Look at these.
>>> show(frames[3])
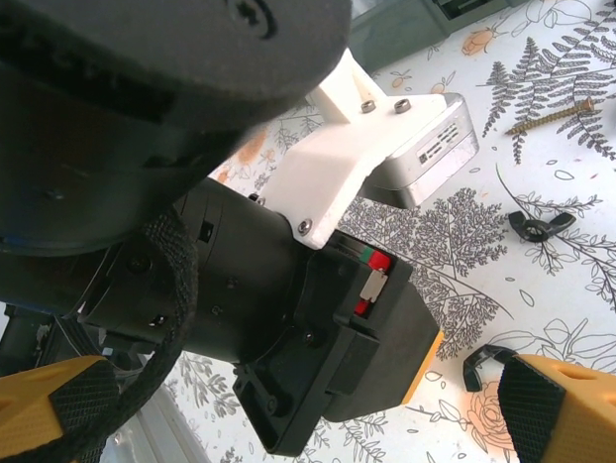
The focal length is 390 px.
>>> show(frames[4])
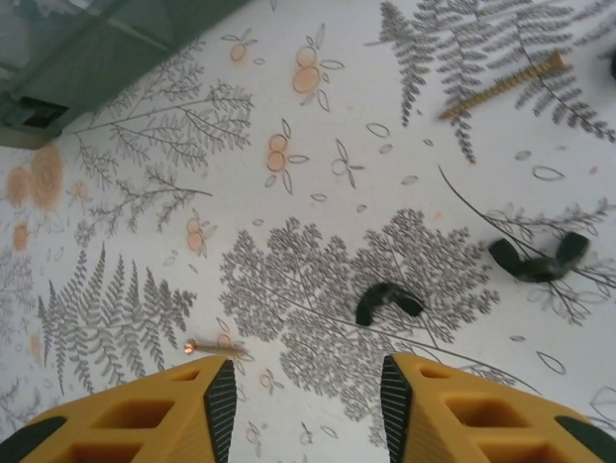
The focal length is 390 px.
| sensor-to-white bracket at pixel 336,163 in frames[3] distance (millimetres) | 133 |
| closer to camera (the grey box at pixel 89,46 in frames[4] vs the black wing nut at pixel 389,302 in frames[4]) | black wing nut |
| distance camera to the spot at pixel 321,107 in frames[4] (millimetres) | 163 |
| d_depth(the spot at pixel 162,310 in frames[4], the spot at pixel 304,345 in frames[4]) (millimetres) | 45 |
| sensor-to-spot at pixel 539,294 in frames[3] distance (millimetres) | 169 |
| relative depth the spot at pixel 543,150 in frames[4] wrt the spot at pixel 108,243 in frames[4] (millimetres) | -113 |
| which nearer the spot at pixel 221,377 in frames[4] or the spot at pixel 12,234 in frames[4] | spot at pixel 221,377 in frames[4] |
